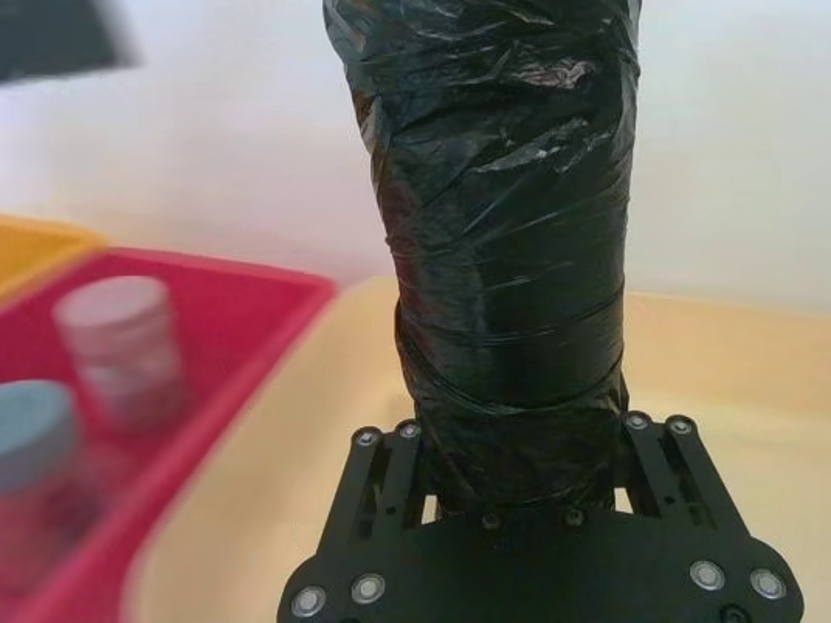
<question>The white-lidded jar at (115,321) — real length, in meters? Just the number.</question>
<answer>0.09</answer>
